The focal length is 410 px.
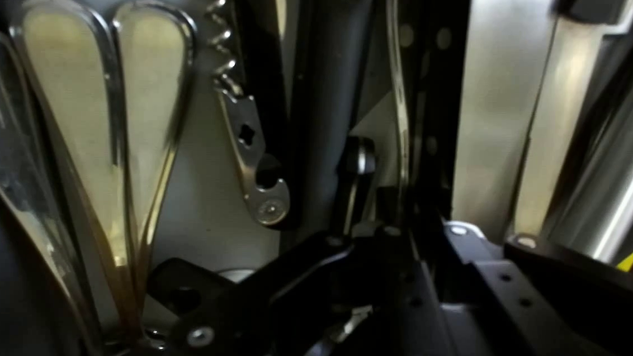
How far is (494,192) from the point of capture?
0.161 meters

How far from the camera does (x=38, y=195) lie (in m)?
0.135

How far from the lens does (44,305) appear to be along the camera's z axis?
162 mm

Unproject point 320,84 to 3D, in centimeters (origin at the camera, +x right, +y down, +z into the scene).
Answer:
(0.1, -3.2, 14.1)

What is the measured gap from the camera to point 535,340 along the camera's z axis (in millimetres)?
75

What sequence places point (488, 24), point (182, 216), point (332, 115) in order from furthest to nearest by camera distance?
point (182, 216) → point (332, 115) → point (488, 24)

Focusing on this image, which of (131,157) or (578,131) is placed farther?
(578,131)

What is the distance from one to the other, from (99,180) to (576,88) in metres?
0.169

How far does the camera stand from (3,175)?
0.408ft

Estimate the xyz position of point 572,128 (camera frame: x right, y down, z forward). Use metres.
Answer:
(0.096, -0.018, 0.152)

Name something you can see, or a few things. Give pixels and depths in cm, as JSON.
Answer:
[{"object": "corkscrew", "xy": [253, 153], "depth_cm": 14.4}]

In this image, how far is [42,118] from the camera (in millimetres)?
135

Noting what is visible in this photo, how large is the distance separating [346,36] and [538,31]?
6.2cm

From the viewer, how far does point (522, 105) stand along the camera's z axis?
14.4 cm

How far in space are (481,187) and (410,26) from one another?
68mm

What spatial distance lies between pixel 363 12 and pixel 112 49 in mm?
76

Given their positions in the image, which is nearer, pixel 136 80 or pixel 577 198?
pixel 136 80

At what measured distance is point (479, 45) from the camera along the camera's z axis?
129mm
